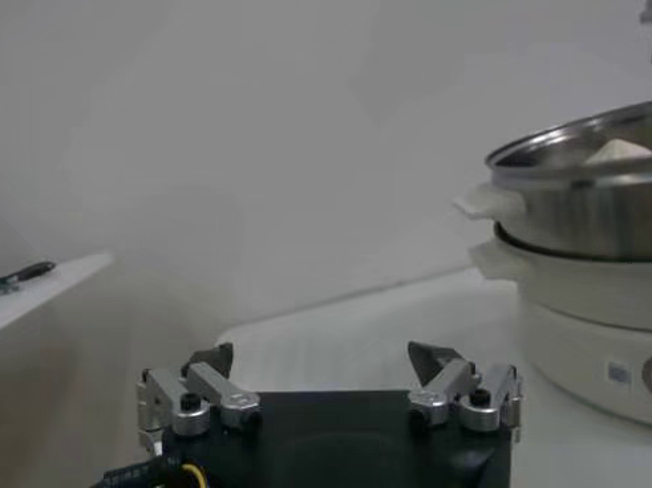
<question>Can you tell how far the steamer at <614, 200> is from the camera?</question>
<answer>307 millimetres</answer>
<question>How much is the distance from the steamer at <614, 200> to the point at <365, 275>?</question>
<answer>483 millimetres</answer>
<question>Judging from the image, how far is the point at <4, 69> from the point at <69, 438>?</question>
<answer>708 millimetres</answer>
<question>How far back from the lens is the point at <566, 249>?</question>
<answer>350 millimetres</answer>
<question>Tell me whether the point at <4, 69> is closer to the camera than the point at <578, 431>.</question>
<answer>no</answer>
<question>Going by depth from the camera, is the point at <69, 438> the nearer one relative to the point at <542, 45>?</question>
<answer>no</answer>
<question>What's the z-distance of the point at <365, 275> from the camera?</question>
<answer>765 millimetres</answer>
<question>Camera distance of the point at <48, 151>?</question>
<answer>698 millimetres</answer>
